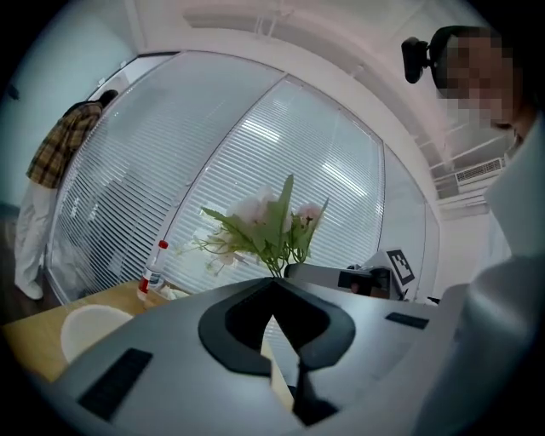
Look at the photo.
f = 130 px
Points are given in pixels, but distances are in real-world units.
Pixel column 174, row 241 and pixel column 186, row 125 are 0.56 m apart.
Pixel column 176, row 163 lies at a distance from pixel column 380, row 128 of about 1.66 m.
Between pixel column 181, row 183 and pixel column 352, row 208, the distance is 0.88 m.
The distance between the lens and pixel column 174, row 241 is 0.44 m.
Looking through the camera, pixel column 176, row 163 is about 0.46 m away.
Pixel column 352, row 208 sits 0.68 m from the camera.
The distance from the camera to pixel column 380, row 128 is 0.89 m.
